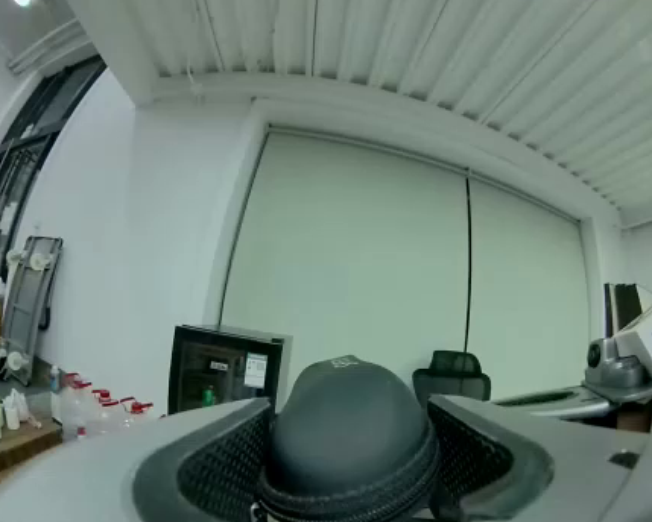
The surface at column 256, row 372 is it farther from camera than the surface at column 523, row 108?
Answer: No.
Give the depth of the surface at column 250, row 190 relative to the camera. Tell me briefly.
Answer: Around 1.7 m.
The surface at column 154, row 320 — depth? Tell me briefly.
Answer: The depth is 1.2 m.
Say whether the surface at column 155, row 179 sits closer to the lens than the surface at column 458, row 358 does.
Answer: No.
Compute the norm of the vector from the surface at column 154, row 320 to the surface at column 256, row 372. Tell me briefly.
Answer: I'd say 1.0 m.
